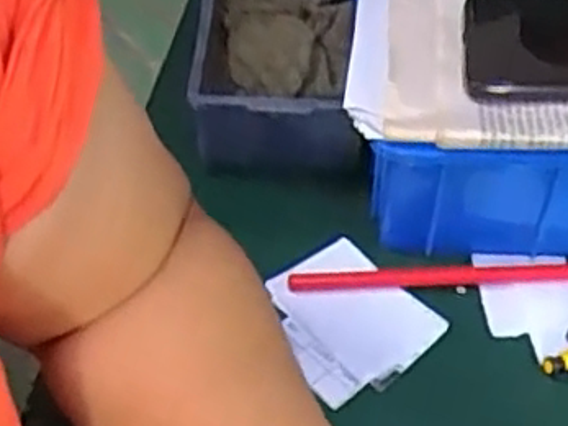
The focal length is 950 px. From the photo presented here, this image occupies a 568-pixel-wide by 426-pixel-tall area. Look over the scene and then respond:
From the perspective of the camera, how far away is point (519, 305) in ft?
1.544

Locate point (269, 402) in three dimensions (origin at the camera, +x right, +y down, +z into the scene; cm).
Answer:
(-0.5, 6.5, 32.1)

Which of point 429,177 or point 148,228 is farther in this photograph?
point 429,177

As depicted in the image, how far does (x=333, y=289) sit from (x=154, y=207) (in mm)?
145

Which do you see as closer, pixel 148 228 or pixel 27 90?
pixel 27 90

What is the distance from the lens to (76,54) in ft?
0.866

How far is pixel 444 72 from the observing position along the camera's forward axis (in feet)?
1.491

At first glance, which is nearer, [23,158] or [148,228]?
[23,158]

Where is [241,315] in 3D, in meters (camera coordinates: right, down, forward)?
(-0.016, 0.038, 0.348)

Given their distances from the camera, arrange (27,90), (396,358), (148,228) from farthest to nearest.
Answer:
(396,358), (148,228), (27,90)

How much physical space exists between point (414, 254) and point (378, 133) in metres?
0.089

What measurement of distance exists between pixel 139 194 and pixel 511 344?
209 mm

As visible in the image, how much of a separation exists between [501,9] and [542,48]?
0.106 feet

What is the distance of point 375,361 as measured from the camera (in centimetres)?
44.7

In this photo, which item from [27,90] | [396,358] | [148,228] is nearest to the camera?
[27,90]

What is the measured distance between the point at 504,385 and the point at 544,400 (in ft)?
0.064

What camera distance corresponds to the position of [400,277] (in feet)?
1.559

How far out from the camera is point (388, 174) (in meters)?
0.481

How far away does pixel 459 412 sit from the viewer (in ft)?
1.423

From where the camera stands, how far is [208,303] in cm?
34.8

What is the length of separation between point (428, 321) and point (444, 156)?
0.087m

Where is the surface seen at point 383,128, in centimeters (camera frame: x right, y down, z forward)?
(4.5, -3.8, 43.1)

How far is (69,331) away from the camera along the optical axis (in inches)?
13.65
